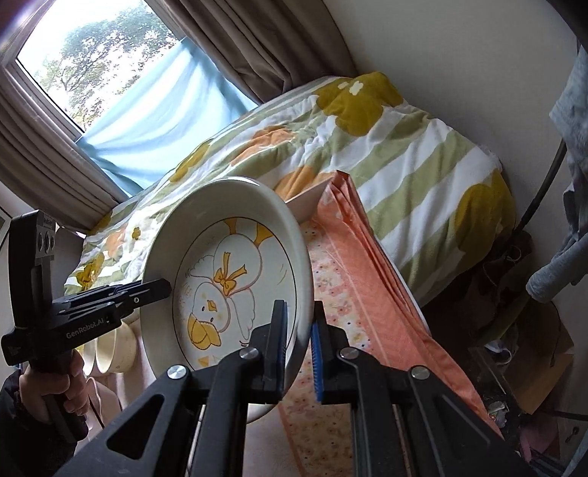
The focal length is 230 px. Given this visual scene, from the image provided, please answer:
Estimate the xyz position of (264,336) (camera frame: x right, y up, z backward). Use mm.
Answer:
(-12, -40, -88)

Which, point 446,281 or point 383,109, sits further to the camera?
point 383,109

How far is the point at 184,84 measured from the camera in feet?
3.307

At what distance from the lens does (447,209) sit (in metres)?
0.382

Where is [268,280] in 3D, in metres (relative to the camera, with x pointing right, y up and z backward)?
(-0.016, -0.027, -0.149)

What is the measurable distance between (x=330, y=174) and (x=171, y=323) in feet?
1.634

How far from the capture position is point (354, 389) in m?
0.060

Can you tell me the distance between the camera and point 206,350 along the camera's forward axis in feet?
0.504

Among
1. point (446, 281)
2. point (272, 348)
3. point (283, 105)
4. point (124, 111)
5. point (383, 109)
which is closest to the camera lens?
point (272, 348)

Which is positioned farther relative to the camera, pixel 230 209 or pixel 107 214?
pixel 107 214

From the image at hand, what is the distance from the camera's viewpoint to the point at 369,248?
191mm

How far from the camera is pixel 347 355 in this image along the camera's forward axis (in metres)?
0.072

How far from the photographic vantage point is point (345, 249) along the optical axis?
24.2 cm

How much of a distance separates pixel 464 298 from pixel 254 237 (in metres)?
0.724

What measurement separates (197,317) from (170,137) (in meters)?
1.412

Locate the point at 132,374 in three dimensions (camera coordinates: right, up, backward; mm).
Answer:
(-299, -245, -296)

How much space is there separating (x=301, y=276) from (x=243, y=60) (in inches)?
49.42

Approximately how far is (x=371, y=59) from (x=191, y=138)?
1092 mm

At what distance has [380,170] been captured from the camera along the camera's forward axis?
49.9cm

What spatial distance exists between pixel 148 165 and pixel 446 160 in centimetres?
157.1

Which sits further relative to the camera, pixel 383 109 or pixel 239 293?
pixel 383 109

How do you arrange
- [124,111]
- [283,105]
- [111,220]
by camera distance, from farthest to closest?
[111,220]
[124,111]
[283,105]

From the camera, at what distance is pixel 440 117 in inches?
24.99
